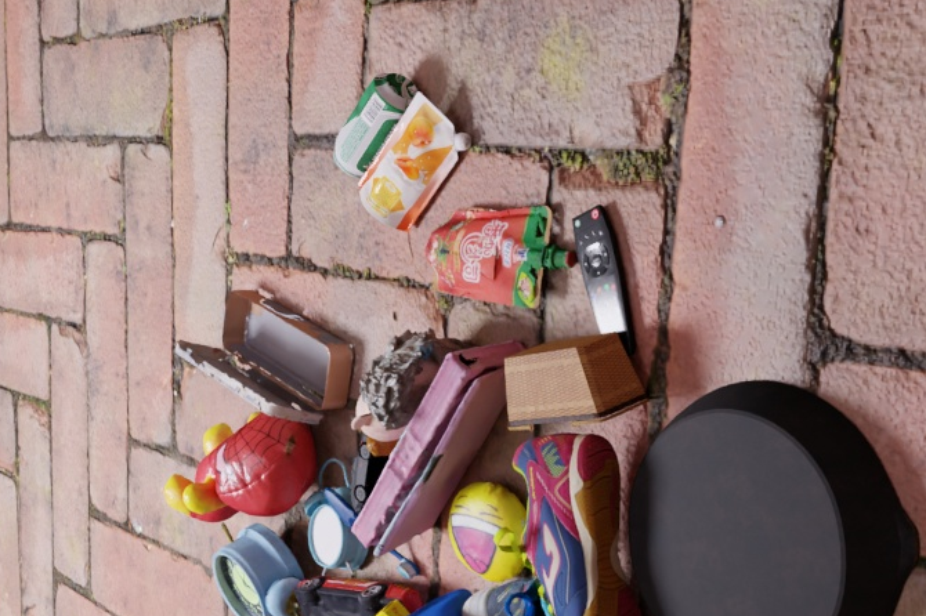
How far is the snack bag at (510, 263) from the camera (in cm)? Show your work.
Opposite edges: (425, 254), (575, 255)
Actual size across the line of sight ≈ 12.9 cm
Size in pixels = √((575 − 425)² + (255 − 254)²) = 150 px
Focal length ≈ 1270 px
Distance = focal length × actual size ÷ size in pixels = 1270 × 12.9 ÷ 150 = 109.2 cm
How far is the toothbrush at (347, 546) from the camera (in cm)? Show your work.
Opposite edges: (324, 487), (412, 578)
Actual size across the line of sight ≈ 12.6 cm
Size in pixels = √((412 − 324)² + (578 − 487)²) = 127 px
Distance = focal length × actual size ÷ size in pixels = 1270 × 12.6 ÷ 127 = 126.0 cm
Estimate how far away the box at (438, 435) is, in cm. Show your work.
Opposite edges: (495, 343), (376, 556)
Actual size across the line of sight ≈ 21.9 cm
Size in pixels = √((495 − 376)² + (556 − 343)²) = 244 px
Distance = focal length × actual size ÷ size in pixels = 1270 × 21.9 ÷ 244 = 114.0 cm
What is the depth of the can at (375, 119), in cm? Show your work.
Opposite edges: (401, 74), (339, 169)
Actual size across the line of sight ≈ 10.7 cm
Size in pixels = √((401 − 339)² + (169 − 74)²) = 113 px
Distance = focal length × actual size ÷ size in pixels = 1270 × 10.7 ÷ 113 = 120.3 cm
